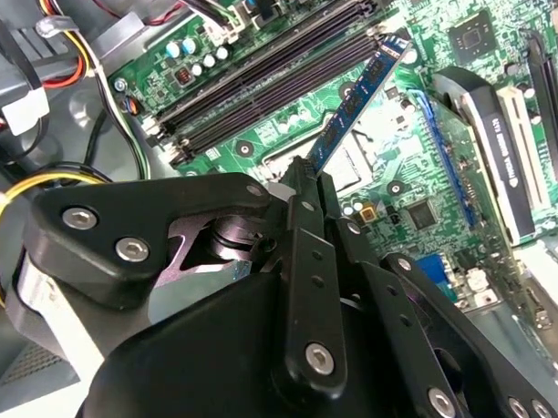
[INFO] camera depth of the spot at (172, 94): 22 cm
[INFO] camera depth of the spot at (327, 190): 15 cm
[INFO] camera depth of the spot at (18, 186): 19 cm
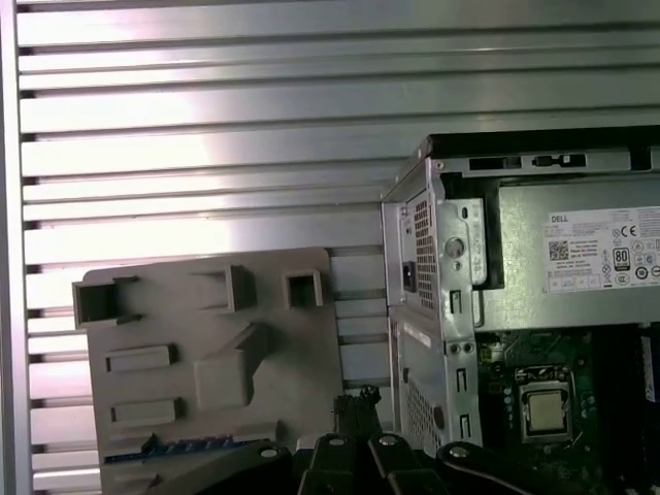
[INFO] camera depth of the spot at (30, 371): 36 cm
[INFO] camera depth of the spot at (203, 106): 37 cm
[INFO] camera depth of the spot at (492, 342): 36 cm
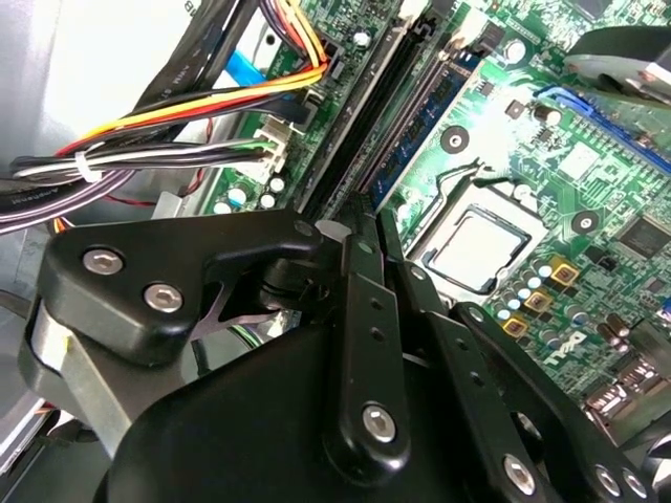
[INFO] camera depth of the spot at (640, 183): 18 cm
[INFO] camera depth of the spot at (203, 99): 12 cm
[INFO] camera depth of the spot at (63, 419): 17 cm
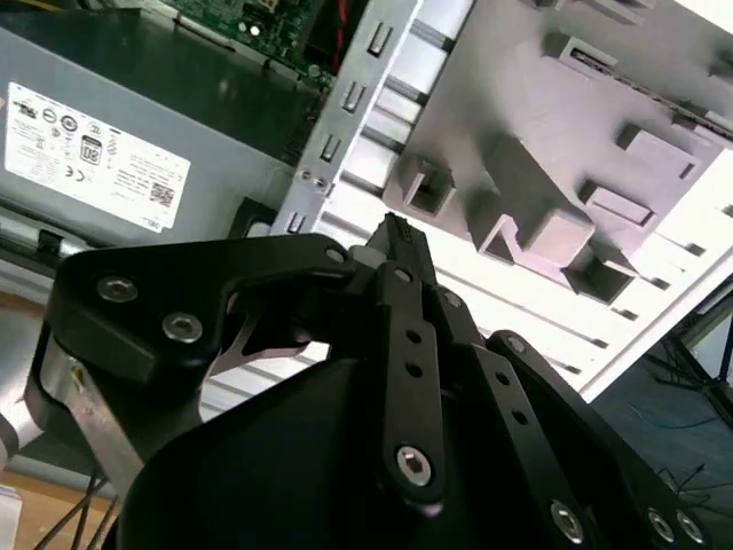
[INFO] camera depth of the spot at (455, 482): 7 cm
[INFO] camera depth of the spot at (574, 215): 22 cm
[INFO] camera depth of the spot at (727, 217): 37 cm
